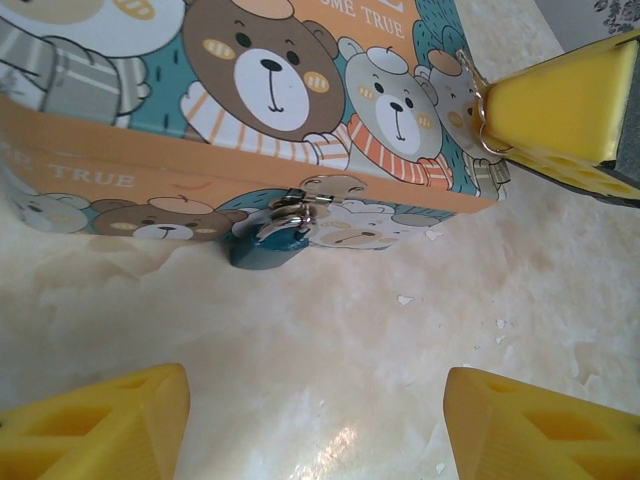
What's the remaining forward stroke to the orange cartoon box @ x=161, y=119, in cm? Roughly 1.9 cm.
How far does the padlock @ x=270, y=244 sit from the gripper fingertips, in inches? Roughly 2.4 in.
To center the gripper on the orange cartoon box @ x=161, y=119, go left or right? Left.
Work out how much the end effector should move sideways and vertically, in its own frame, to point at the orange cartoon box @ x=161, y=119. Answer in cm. Left: 3.4 cm, up: 5.9 cm.
